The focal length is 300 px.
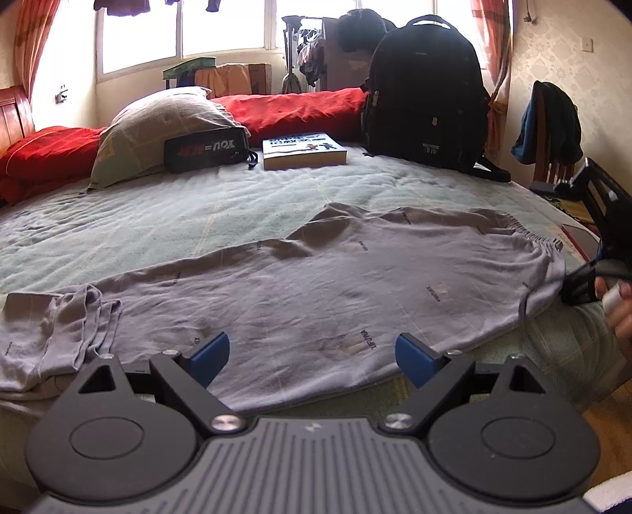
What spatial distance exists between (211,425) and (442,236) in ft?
1.073

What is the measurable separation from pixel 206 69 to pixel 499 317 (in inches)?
79.46

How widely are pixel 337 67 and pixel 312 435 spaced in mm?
2032

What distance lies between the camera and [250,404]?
157 mm

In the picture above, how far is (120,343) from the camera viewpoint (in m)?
0.183

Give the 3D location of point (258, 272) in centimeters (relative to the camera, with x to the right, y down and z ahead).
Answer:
(-5.1, 0.5, 26.7)

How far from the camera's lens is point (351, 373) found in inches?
7.06

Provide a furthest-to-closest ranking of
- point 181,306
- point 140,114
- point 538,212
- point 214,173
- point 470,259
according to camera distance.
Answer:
1. point 140,114
2. point 214,173
3. point 538,212
4. point 470,259
5. point 181,306

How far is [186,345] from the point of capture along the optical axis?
7.47 inches

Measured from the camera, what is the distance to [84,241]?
33.4 centimetres

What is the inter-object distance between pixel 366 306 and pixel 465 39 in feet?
2.792

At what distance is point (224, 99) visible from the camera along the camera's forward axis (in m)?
1.016

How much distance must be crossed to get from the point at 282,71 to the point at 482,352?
2.289 metres

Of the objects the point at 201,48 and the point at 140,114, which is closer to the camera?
the point at 140,114

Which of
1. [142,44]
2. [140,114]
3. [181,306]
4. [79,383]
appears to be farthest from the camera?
[142,44]

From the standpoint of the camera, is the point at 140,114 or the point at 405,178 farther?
the point at 140,114

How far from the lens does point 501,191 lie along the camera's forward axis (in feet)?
1.798

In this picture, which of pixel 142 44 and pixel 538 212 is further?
pixel 142 44

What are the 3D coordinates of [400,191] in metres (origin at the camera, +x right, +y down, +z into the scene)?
(0.144, -0.123, 0.460)

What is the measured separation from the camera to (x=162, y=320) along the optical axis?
0.679ft

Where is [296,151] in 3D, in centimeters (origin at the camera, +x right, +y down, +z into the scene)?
(-3.9, -26.6, 64.2)

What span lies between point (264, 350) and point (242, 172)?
47.7cm

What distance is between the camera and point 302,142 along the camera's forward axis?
0.728 m
